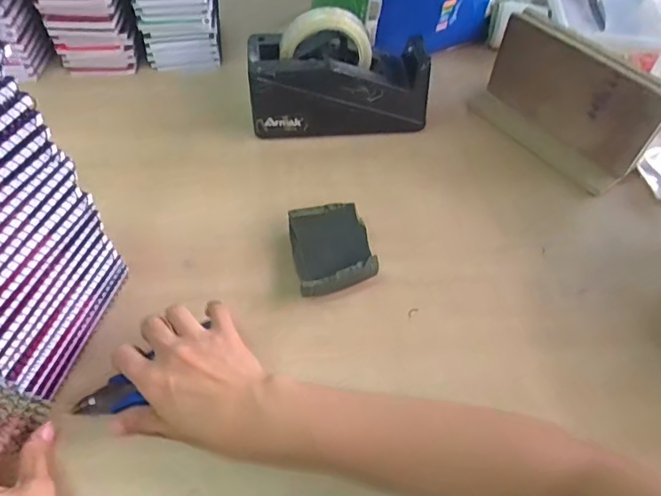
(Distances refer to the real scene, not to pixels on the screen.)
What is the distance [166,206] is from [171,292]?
10.0cm

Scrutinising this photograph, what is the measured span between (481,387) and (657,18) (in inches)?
22.92

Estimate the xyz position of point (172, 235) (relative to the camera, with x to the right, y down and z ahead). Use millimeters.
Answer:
(-155, -13, 489)

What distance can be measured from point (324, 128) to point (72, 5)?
1.098 feet

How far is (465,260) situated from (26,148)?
381mm

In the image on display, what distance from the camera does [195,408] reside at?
337 mm

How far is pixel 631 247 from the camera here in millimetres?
532

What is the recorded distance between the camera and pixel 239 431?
1.082 ft

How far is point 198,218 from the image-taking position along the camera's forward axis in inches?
19.70

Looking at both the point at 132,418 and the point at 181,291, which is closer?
the point at 132,418

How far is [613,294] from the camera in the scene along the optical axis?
1.585ft

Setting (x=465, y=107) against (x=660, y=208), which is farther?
(x=465, y=107)

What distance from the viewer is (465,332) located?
0.452 metres

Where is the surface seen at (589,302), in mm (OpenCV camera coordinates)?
(245, 52, 472)

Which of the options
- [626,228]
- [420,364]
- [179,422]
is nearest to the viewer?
[179,422]

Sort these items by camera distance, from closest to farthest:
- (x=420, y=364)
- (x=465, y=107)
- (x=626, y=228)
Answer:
(x=420, y=364), (x=626, y=228), (x=465, y=107)

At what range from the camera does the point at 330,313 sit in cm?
44.8

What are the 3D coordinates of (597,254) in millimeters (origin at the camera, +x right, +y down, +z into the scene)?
(278, 7, 518)

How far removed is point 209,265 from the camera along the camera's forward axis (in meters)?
0.472

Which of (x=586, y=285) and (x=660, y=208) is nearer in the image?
(x=586, y=285)

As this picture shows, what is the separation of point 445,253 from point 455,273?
0.075ft

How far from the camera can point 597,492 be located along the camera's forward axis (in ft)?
0.918

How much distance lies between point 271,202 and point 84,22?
13.59 inches
